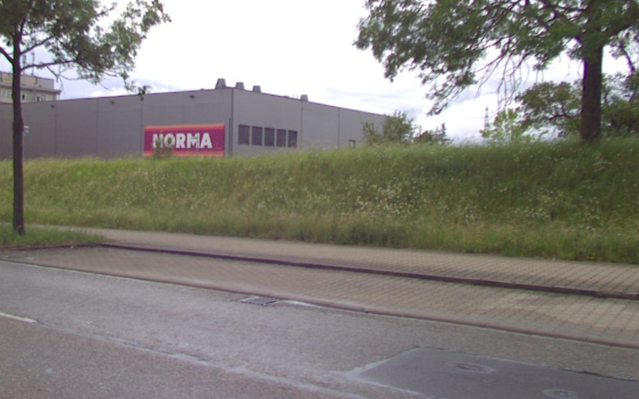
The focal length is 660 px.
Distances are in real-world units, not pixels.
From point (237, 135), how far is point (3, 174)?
131 ft

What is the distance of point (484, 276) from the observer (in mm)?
10815

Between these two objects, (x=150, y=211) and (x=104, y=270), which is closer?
(x=104, y=270)

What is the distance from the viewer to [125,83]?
1476 centimetres

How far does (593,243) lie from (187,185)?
46.7 ft

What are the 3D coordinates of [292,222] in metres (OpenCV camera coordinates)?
(-0.69, 0.54, 16.33)

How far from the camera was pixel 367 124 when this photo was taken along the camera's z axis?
54.6 m

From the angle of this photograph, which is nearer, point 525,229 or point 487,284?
point 487,284

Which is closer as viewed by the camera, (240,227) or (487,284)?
(487,284)

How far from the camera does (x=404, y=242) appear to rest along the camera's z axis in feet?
47.8

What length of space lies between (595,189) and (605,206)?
1.87 feet

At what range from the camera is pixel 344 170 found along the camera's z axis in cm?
2063

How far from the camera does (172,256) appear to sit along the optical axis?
45.3ft

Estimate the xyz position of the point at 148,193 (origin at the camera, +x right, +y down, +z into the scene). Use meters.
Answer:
(-6.13, -0.18, 23.28)

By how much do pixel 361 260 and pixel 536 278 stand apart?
330 cm

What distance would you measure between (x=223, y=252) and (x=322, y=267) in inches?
119

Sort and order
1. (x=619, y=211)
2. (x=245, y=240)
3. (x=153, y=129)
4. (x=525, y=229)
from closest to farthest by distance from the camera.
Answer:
(x=525, y=229)
(x=619, y=211)
(x=245, y=240)
(x=153, y=129)

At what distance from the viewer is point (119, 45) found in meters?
13.4

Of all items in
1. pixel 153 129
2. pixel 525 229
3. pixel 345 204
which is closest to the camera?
pixel 525 229

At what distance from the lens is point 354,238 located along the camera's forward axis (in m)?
15.0

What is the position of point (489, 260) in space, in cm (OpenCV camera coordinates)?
(304, 106, 1284)

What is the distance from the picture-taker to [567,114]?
5141cm

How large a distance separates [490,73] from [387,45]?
4.57 m
